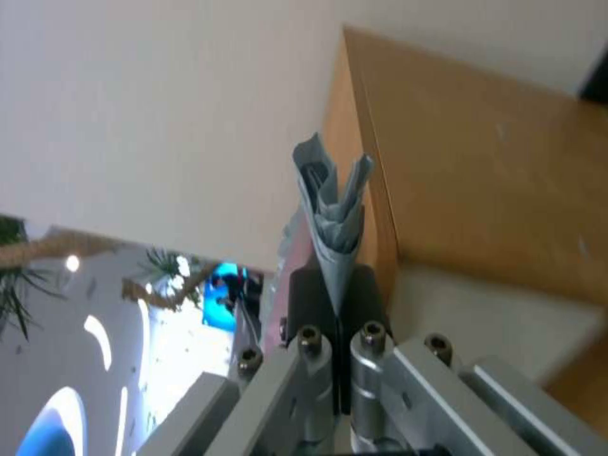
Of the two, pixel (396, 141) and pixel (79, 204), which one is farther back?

pixel (79, 204)

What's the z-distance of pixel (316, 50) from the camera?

18.4 inches

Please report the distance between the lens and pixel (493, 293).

7.7 inches

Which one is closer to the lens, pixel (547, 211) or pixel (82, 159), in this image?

pixel (547, 211)

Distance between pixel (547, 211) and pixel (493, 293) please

3.4 inches

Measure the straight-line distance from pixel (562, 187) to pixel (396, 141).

6.0 inches

